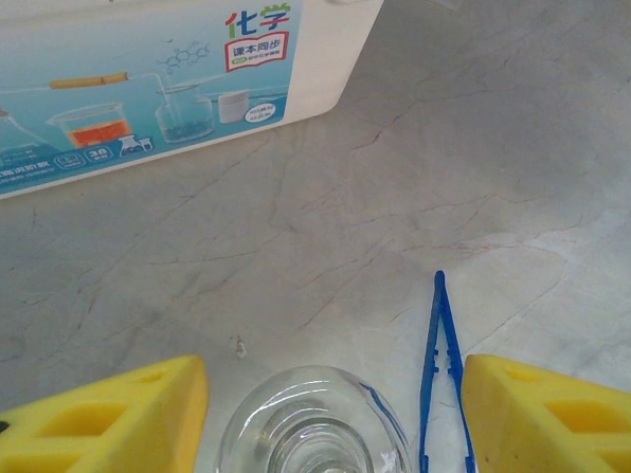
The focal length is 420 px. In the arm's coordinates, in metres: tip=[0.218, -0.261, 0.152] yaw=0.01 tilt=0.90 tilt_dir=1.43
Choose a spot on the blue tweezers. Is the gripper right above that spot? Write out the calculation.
Blue tweezers: at (439, 304)
Going straight down, the gripper lands at: (283, 396)
Gap right in the picture ~ 0.089 m
Gap up in the picture ~ 0.050 m
Picture right, in the arm's axes = (cos(yaw), sin(yaw)) = (cos(0.01), sin(0.01)) = (1.000, 0.010)
Picture up, in the arm's axes = (-sin(yaw), cos(yaw)) = (-0.010, 1.000)
Move = gap right * picture right + gap up * picture up = 0.089 * (1.000, 0.010) + 0.050 * (-0.010, 1.000) = (0.088, 0.051) m
Goal = tip + move = (0.218, -0.261) + (0.088, 0.051) = (0.306, -0.210) m
Distance to move = sqrt(0.088**2 + 0.051**2) = 0.102 m
Lined up (within 0.02 m)? 0.102 >= 0.02, so no
